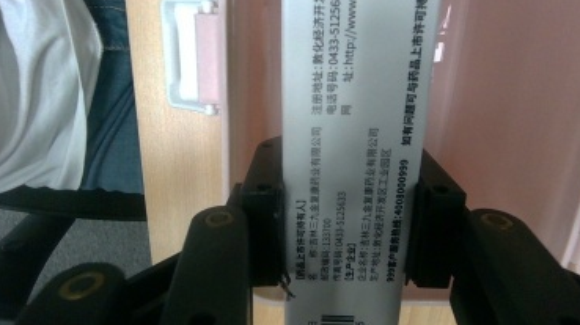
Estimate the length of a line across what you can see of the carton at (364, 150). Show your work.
Real span ~ 3.1 cm
Opposite edges: (282, 149), (422, 151)
Span in the image = sqrt((422 - 282)**2 + (151 - 149)**2) = 140 px
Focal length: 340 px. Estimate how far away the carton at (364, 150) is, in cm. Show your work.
Depth = focal length * real span / span in the image = 340 * 3.1 / 140 = 7.5 cm
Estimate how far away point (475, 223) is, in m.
0.071
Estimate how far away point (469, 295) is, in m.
0.069
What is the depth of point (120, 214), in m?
0.447
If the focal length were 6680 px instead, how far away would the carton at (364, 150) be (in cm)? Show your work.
Depth = focal length * real span / span in the image = 6680 * 3.1 / 140 = 147.9 cm
